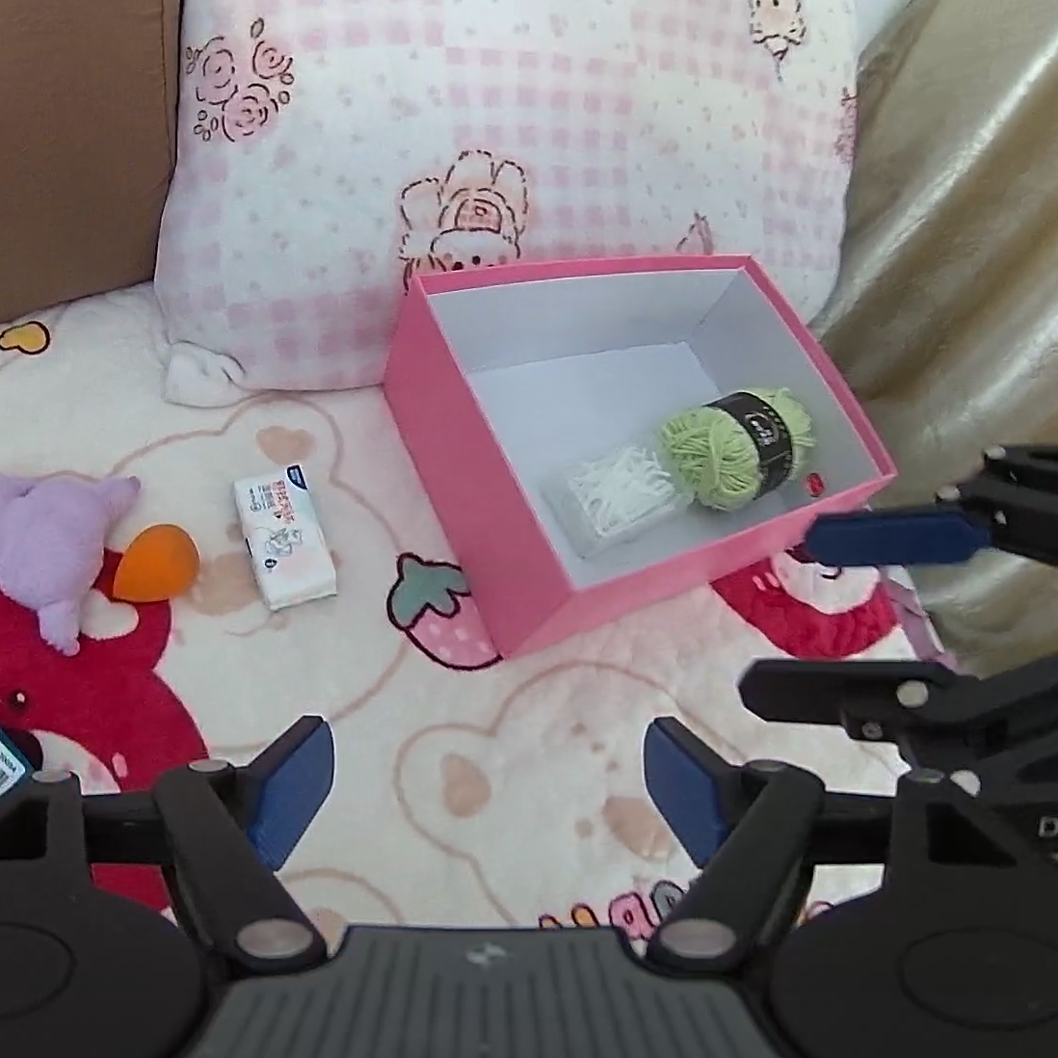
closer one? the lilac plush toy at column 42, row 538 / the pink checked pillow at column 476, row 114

The lilac plush toy

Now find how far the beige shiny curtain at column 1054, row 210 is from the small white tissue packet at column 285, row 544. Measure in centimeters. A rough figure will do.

86 centimeters

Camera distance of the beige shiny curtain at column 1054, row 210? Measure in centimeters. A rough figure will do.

54 centimeters

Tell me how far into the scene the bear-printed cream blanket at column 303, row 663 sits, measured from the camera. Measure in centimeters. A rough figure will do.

39 centimeters

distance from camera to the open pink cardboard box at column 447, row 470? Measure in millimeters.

417 millimeters

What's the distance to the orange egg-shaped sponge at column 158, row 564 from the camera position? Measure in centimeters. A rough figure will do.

36 centimeters

